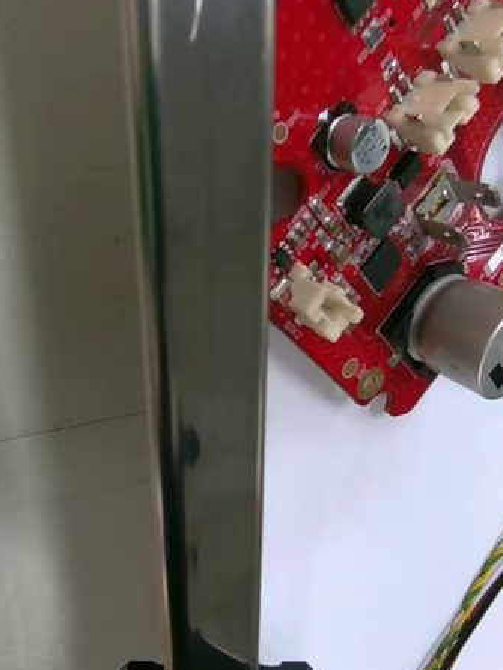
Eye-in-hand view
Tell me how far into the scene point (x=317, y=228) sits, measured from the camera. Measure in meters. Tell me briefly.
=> 0.109 meters, roughly.
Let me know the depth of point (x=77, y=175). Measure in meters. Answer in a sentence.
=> I'd say 0.093 meters.
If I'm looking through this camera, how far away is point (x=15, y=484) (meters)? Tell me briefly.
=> 0.103 meters.
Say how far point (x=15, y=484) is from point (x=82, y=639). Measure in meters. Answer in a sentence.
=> It comes to 0.042 meters.
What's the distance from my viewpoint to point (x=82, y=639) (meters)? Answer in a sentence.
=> I'd estimate 0.120 meters.
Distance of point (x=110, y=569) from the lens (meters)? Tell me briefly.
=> About 0.118 meters from the camera.
